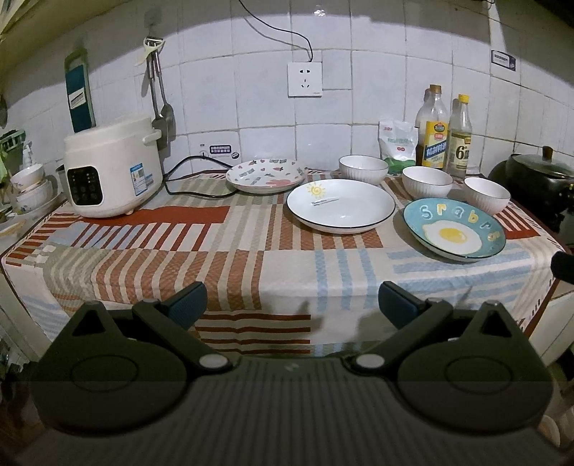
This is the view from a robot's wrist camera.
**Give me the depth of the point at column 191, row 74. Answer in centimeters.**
60.5 cm.

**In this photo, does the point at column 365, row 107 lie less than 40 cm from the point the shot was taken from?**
Nope.

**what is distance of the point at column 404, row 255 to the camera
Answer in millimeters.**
385 mm.

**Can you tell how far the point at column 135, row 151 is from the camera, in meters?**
0.517 m.

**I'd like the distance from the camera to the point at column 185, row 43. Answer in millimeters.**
561 mm.

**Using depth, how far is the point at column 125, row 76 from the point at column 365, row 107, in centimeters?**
69.8 cm.

